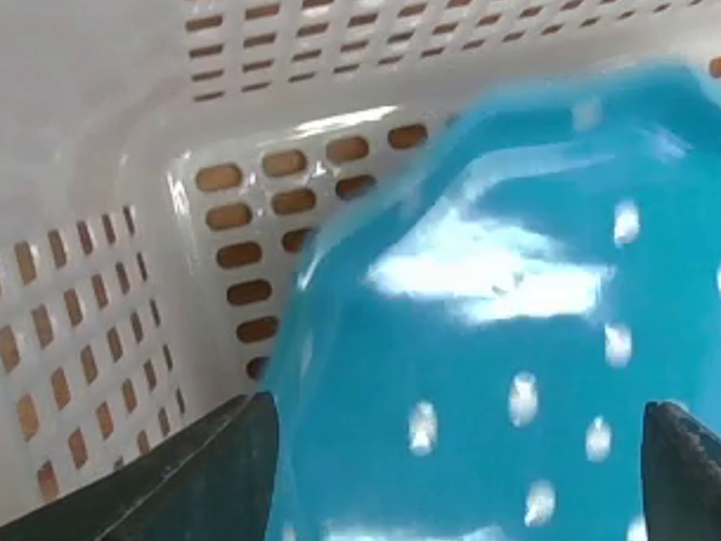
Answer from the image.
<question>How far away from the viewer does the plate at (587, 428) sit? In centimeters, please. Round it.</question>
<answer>23cm.</answer>
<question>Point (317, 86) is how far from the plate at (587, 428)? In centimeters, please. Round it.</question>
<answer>11cm.</answer>
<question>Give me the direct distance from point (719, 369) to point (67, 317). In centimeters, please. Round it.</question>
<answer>16cm.</answer>
